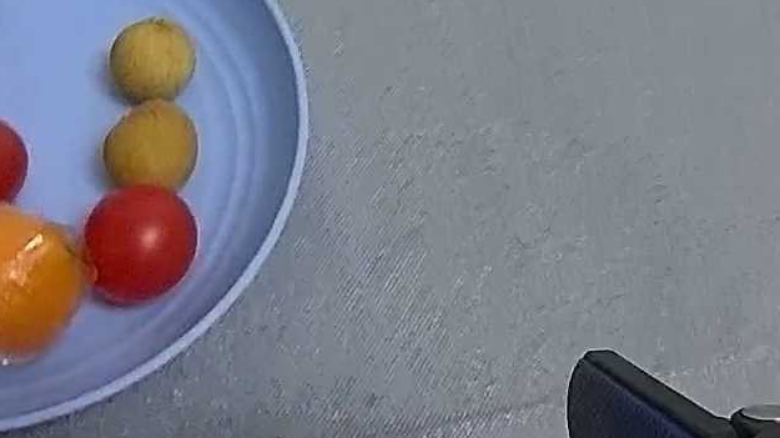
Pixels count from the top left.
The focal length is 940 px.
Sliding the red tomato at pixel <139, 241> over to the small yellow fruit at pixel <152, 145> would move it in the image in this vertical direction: up.
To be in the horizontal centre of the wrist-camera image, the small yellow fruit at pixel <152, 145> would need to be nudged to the right.
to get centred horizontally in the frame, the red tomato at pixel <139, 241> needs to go right.
